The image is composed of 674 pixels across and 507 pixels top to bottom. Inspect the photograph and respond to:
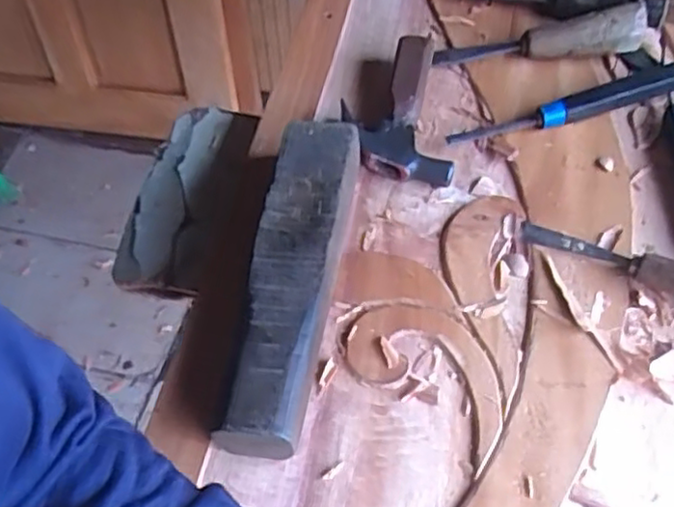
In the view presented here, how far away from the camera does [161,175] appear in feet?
2.045

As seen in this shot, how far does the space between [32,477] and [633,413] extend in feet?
1.206

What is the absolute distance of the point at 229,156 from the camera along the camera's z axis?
2.068ft

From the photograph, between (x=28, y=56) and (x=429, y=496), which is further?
(x=28, y=56)

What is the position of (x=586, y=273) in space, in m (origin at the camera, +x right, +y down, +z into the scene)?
(0.192, 0.016, 0.503)

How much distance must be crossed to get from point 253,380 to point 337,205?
0.151 m

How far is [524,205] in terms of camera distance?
55.1 centimetres

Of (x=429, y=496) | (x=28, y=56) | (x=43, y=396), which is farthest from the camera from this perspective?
(x=28, y=56)

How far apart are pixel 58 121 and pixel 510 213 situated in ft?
5.072

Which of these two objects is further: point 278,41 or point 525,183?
point 278,41

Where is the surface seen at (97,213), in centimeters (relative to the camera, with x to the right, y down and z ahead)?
(-56.3, -8.3, 172.2)

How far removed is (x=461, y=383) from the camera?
46.4cm

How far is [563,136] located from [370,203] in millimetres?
181

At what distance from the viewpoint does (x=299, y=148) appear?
0.536 meters

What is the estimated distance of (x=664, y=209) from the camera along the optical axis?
1.809 feet

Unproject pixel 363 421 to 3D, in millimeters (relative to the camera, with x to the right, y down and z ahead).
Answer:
(19, 115, 452)

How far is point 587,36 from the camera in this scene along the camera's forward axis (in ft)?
2.007

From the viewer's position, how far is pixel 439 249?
0.531 m

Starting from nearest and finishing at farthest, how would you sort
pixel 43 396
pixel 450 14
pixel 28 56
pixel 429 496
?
pixel 43 396 < pixel 429 496 < pixel 450 14 < pixel 28 56

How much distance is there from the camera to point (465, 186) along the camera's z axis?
0.571 meters

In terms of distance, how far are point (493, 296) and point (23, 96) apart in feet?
5.271

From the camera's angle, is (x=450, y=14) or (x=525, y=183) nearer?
(x=525, y=183)

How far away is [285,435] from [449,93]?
0.363 meters
